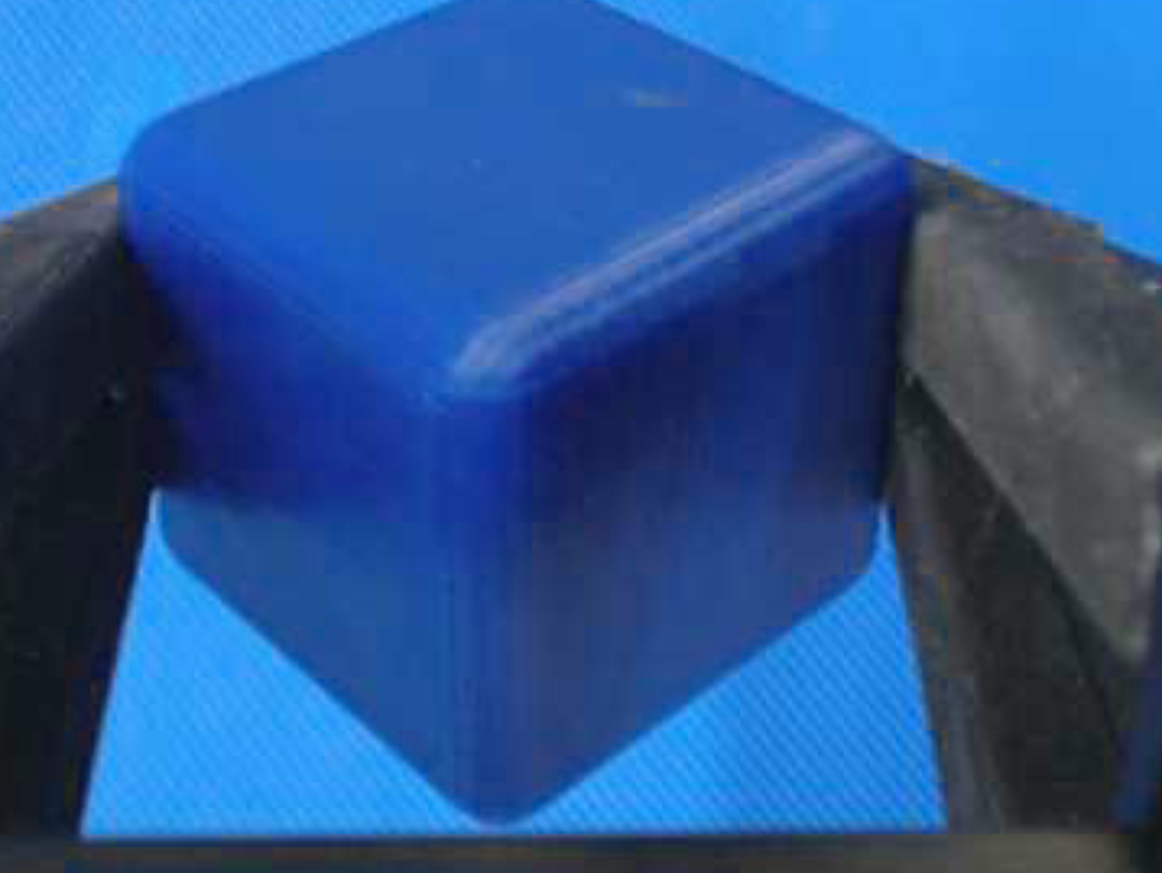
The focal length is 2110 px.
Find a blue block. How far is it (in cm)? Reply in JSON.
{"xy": [527, 287], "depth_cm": 11.9}
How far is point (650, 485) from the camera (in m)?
0.13
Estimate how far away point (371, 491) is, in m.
0.12
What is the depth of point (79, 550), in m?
0.14
